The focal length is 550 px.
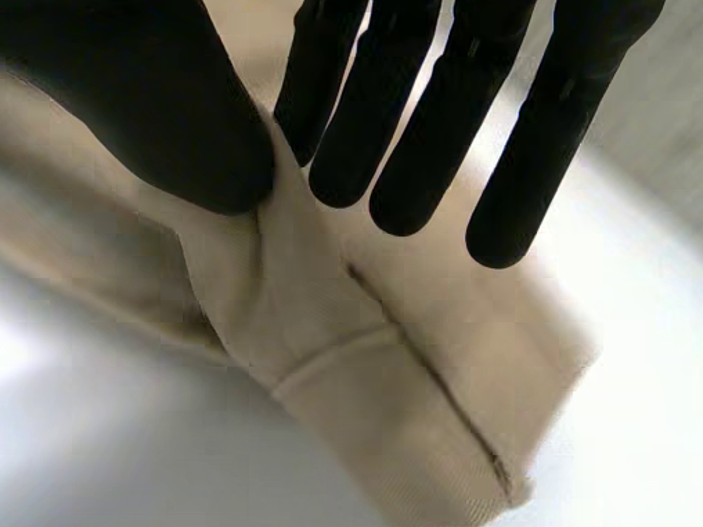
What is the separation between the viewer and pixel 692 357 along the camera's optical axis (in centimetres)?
38.5

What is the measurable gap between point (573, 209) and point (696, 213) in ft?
0.702

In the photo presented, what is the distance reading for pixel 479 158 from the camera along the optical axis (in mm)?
460

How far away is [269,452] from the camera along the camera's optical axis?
171mm

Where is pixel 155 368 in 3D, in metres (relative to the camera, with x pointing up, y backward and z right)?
(-0.033, -0.171, -0.062)

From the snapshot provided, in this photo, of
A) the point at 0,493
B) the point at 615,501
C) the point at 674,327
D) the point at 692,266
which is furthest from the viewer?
the point at 692,266

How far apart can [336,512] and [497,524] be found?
0.064 meters

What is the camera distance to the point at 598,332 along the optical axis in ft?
1.108

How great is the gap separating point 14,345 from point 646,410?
0.302 m

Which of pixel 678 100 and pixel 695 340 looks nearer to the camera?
pixel 695 340

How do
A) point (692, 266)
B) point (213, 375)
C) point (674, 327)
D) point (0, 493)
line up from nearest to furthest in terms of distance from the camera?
point (0, 493) < point (213, 375) < point (674, 327) < point (692, 266)

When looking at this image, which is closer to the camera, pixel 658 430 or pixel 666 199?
pixel 658 430

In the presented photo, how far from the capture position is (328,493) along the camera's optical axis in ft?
0.549

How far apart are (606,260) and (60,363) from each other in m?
0.401

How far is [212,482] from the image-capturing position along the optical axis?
0.514 ft

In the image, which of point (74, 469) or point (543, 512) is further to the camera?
point (543, 512)

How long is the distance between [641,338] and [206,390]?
30.2cm

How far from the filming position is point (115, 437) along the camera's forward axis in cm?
15.2

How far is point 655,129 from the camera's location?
609 mm

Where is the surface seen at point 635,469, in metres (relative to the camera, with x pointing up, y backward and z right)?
(-0.095, -0.257, 0.131)

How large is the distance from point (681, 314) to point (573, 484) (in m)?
0.274

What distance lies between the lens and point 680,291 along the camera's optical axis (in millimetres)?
480

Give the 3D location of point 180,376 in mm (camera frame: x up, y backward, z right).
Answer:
(-36, -173, -55)
